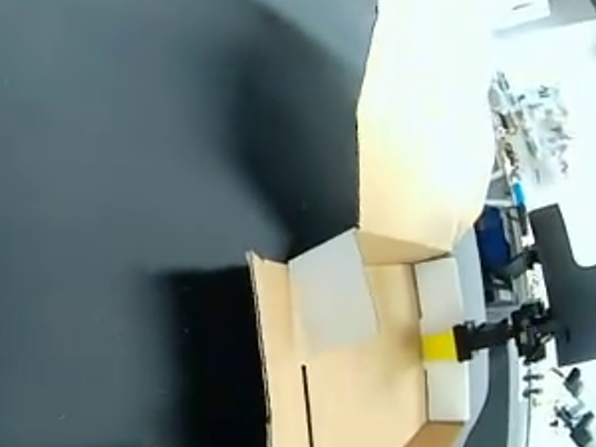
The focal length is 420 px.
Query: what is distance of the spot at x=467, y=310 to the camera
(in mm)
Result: Maybe 527 millimetres.
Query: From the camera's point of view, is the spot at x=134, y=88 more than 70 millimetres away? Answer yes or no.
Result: Yes.
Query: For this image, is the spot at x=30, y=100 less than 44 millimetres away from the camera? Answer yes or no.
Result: No.
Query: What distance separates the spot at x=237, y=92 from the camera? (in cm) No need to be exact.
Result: The camera is 19 centimetres from the spot at x=237, y=92.
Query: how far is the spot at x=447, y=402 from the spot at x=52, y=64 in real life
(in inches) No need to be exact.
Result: The distance is about 14 inches.
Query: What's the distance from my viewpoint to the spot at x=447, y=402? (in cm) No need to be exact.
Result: Roughly 31 centimetres.
